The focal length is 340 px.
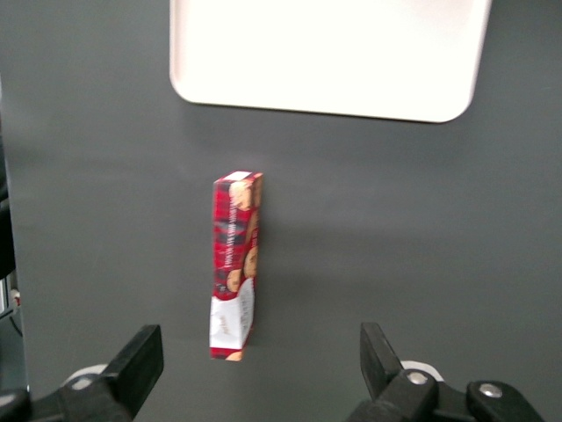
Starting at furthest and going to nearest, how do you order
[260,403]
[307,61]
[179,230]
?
[260,403] > [179,230] > [307,61]

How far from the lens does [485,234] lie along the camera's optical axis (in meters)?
0.494

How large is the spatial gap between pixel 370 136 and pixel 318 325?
0.969ft

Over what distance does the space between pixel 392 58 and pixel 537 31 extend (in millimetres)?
186

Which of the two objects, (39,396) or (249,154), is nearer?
(249,154)

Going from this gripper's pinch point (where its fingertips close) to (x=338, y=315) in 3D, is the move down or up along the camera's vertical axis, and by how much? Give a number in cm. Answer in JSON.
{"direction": "down", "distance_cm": 10.2}

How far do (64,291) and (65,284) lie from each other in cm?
1.3

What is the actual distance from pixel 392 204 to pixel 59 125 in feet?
1.605

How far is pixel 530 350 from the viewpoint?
1.737 ft

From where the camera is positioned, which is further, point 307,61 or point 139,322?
point 139,322

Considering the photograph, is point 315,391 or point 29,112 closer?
point 29,112

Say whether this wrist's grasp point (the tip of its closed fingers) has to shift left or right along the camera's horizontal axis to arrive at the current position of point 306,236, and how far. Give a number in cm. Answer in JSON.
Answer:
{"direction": "right", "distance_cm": 4.5}

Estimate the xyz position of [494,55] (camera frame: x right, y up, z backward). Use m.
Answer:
(0.277, 0.209, -0.443)

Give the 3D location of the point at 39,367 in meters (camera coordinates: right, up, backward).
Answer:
(-0.411, -0.255, -0.572)

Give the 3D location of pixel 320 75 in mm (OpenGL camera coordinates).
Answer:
(49, 187, -454)

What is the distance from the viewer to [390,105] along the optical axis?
45.8cm

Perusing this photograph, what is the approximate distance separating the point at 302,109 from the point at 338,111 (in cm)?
4.9

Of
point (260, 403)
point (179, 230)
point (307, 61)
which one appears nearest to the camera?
point (307, 61)

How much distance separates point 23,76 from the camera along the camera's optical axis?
18.31 inches

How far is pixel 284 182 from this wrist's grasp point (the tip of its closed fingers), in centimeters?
33.9

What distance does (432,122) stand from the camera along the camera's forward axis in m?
0.464

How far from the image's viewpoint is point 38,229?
1.702 feet

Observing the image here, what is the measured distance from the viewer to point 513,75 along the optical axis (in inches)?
17.59

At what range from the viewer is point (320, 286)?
0.520 metres

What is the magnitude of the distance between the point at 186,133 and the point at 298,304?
30.3 cm

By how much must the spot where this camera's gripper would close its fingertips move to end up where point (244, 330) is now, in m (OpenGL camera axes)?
(-0.040, -0.099, -0.287)

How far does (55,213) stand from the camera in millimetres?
512
